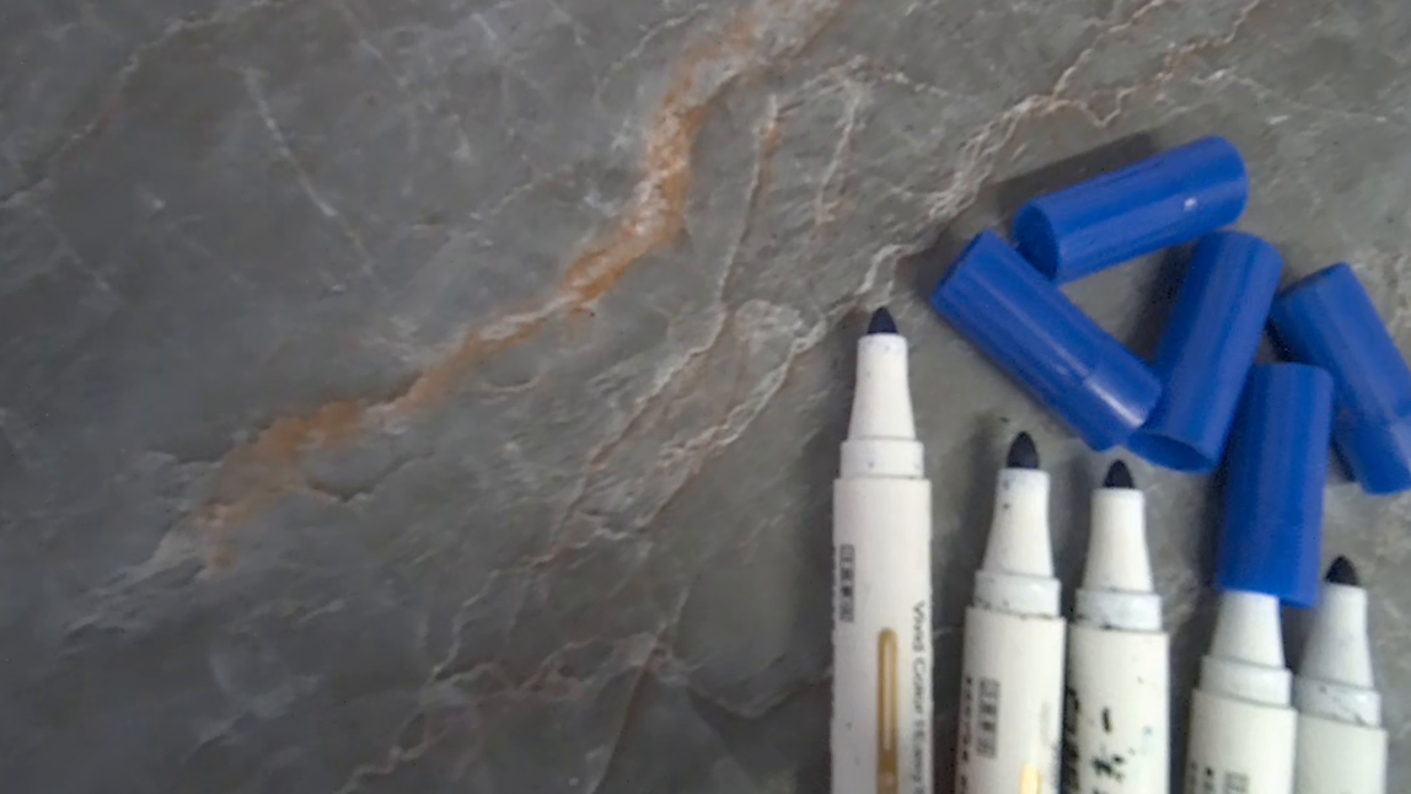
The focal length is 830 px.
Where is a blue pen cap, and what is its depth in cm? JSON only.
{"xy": [1273, 491], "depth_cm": 12.6}
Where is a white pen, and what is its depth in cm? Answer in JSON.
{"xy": [1012, 696], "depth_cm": 11.4}
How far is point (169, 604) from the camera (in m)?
0.104
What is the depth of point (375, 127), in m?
0.115
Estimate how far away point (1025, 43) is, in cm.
13.6
